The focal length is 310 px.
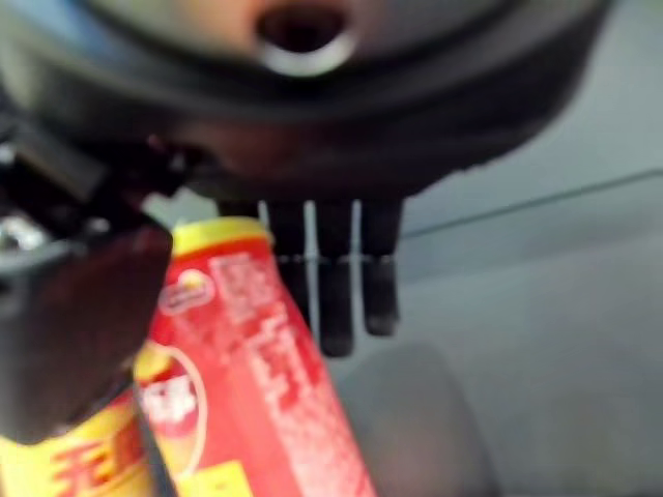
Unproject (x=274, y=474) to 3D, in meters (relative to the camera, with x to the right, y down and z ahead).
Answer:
(-0.013, 0.051, 0.074)

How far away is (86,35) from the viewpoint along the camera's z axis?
0.126 feet

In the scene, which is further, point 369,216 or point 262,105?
point 369,216

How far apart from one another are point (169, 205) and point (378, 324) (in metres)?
0.306

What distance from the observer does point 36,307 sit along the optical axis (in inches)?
1.99

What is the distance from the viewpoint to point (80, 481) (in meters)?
0.091

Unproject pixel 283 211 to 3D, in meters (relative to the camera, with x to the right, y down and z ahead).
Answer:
(-0.015, -0.015, 0.100)

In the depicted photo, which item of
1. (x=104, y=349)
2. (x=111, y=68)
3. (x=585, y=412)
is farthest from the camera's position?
(x=585, y=412)

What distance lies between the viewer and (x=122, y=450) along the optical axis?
3.96 inches

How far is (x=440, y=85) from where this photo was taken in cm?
4.6

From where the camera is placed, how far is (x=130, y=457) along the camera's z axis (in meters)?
0.103

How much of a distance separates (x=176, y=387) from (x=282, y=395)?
2.5 centimetres

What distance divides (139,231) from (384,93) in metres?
0.050

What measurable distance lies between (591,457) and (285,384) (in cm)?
25.3

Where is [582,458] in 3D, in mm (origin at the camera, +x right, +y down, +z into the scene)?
(174, 137, 212)

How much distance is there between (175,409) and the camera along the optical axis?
0.074 m

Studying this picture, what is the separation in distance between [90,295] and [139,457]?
0.084 meters

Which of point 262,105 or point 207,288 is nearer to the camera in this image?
point 262,105

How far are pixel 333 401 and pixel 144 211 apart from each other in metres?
0.069

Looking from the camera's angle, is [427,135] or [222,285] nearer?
[427,135]

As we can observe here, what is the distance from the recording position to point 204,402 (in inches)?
2.88

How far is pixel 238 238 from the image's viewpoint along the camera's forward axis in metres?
0.082

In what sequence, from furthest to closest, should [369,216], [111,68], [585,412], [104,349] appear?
1. [585,412]
2. [369,216]
3. [104,349]
4. [111,68]
